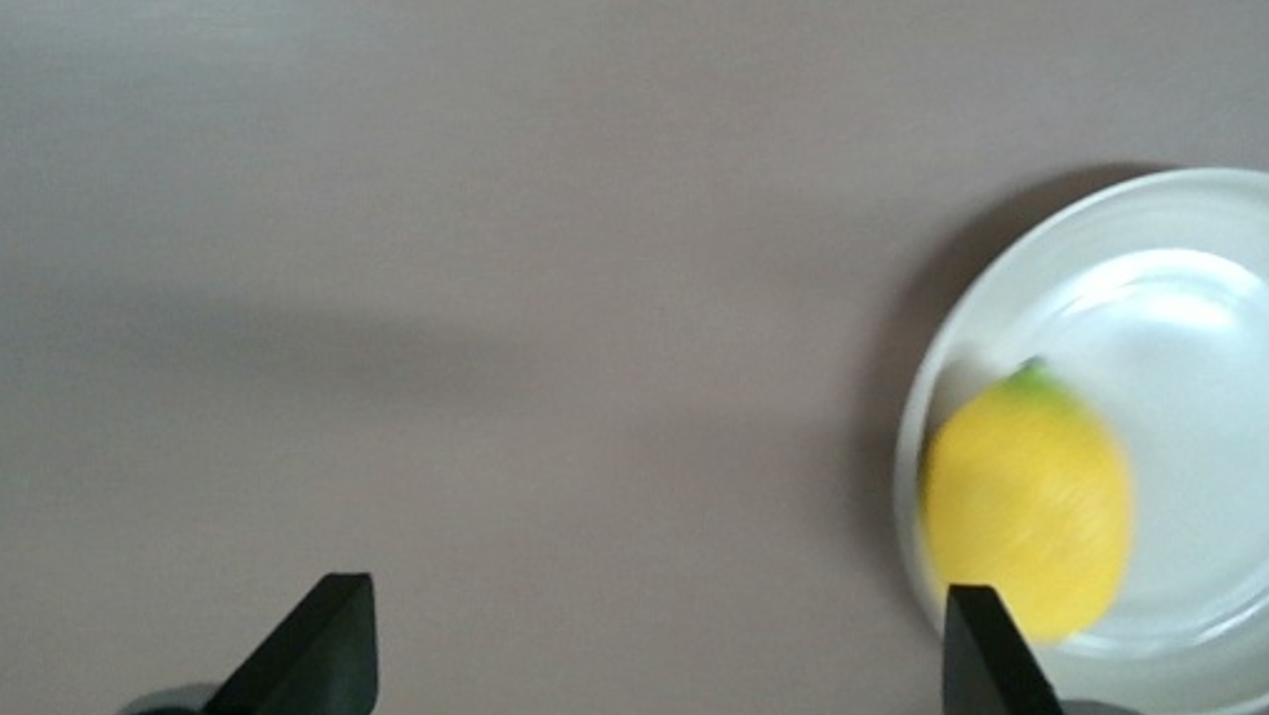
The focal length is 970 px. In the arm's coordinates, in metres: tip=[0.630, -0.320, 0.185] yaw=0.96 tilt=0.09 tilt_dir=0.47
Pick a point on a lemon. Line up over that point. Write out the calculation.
Lemon: at (1027, 498)
Spot straight below the gripper: (652, 373)
Offset right in the picture ≈ 0.118 m
Offset up in the picture ≈ -0.033 m
Picture right, in the arm's axes = (cos(yaw), sin(yaw)) = (cos(0.96), sin(0.96)) = (0.574, 0.819)
Picture up, in the arm's axes = (-sin(yaw), cos(yaw)) = (-0.819, 0.574)
Move = offset right × picture right + offset up × picture up = 0.118 × (0.574, 0.819) + (-0.033) × (-0.819, 0.574) = (0.095, 0.078) m
Target = tip + move = (0.630, -0.320) + (0.095, 0.078) = (0.725, -0.242) m
Length of the move = √(0.095² + 0.078²) = 0.123 m
Lined up to begin with (within 0.02 m)? 0.123 ≥ 0.02, so no
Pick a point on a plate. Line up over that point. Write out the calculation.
Plate: at (1265, 403)
Spot straight below the gripper: (652, 373)
Offset right in the picture ≈ 0.227 m
Offset up in the picture ≈ -0.018 m
Picture right, in the arm's axes = (cos(yaw), sin(yaw)) = (cos(0.96), sin(0.96)) = (0.574, 0.819)
Picture up, in the arm's axes = (-sin(yaw), cos(yaw)) = (-0.819, 0.574)
Move = offset right × picture right + offset up × picture up = 0.227 × (0.574, 0.819) + (-0.018) × (-0.819, 0.574) = (0.145, 0.176) m
Target = tip + move = (0.630, -0.320) + (0.145, 0.176) = (0.775, -0.144) m
Length of the move = √(0.145² + 0.176²) = 0.228 m
Lined up to begin with (within 0.02 m)? 0.228 ≥ 0.02, so no
